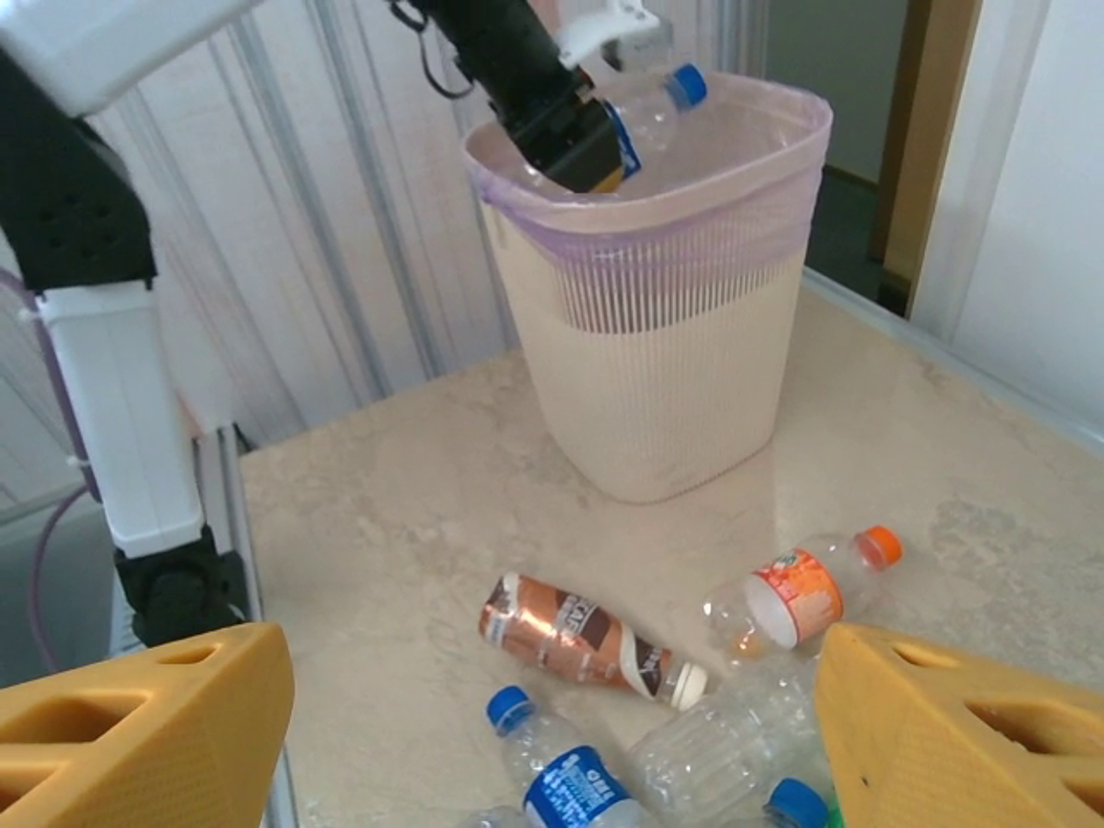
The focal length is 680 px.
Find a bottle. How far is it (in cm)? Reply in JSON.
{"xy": [821, 582], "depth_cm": 47.1}
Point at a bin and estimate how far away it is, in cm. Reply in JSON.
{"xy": [652, 302], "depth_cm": 47.5}
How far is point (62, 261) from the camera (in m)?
0.356
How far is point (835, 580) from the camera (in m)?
0.475
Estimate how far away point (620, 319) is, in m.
0.486
